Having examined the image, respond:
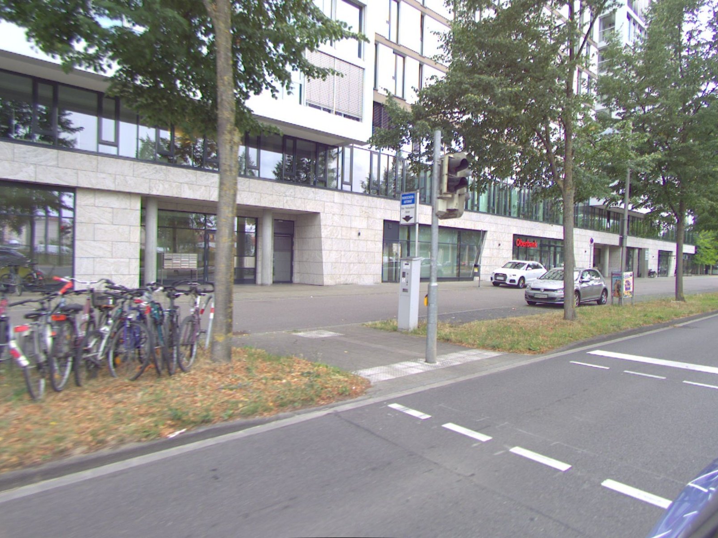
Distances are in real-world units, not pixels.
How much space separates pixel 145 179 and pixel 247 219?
6.48 metres

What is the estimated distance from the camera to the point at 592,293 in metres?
16.7

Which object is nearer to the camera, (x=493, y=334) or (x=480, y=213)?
(x=493, y=334)

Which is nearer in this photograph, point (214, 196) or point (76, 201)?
point (76, 201)

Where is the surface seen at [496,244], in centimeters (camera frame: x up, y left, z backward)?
(174, -1006, -3291)

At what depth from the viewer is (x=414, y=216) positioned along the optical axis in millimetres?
10591

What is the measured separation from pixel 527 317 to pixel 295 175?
13461mm

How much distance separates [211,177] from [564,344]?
15147 millimetres

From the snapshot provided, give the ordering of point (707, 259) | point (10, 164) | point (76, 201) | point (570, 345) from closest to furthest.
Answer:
point (570, 345) < point (10, 164) < point (76, 201) < point (707, 259)

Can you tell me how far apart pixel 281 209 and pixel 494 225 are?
17.3 meters

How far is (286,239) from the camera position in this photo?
25196 millimetres

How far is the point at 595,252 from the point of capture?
44.1m

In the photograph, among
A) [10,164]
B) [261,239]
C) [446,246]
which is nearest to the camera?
[10,164]

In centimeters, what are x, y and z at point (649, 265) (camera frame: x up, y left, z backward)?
(38, -3331, -5235)

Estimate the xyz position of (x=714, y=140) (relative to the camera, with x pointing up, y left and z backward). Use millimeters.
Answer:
(4230, -12067, -15491)

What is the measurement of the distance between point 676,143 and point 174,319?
58.2 ft

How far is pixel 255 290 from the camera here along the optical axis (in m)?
18.0

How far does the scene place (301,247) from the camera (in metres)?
24.0

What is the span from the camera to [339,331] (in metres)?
9.76

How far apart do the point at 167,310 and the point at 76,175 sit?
1240 cm

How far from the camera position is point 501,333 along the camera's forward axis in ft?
30.2

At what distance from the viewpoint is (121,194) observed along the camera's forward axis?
16592mm

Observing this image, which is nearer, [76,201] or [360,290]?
[76,201]
